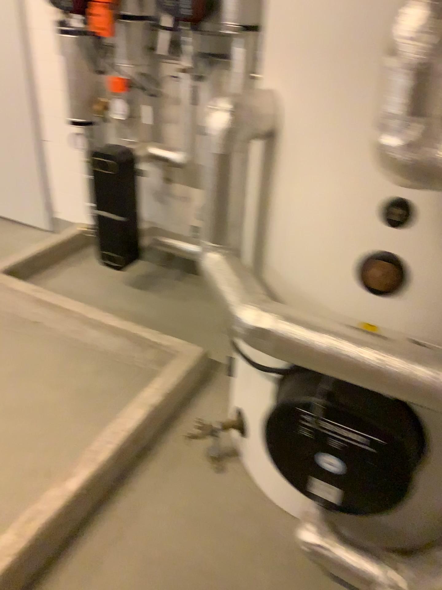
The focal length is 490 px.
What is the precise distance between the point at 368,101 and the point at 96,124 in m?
1.99

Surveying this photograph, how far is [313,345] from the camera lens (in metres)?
1.01

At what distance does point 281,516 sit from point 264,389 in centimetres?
39

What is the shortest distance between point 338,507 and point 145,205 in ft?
6.23

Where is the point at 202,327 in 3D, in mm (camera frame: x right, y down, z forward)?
(-86, 190, 2418)

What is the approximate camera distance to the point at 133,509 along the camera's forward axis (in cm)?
155

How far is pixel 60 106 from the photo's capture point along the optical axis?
286 cm

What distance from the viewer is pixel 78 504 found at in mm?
1464

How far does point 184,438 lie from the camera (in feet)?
5.95

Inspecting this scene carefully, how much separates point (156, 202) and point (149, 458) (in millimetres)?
1428

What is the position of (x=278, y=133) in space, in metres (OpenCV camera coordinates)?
(0.13, -0.34, 1.07)

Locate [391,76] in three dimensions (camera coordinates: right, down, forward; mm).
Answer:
(294, -364, 843)

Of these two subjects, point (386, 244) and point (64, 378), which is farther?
point (64, 378)

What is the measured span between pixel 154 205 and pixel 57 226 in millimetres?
878

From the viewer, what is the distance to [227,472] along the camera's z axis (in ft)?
5.52

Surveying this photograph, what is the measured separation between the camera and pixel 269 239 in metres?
1.19

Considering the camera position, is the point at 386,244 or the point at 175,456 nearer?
the point at 386,244

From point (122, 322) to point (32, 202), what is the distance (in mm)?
1340

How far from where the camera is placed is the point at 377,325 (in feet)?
3.78

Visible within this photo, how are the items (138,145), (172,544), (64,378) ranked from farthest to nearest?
1. (138,145)
2. (64,378)
3. (172,544)

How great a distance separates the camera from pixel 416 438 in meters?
1.21

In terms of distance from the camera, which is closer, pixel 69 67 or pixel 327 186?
pixel 327 186

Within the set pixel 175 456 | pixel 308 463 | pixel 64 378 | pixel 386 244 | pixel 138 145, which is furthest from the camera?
pixel 138 145
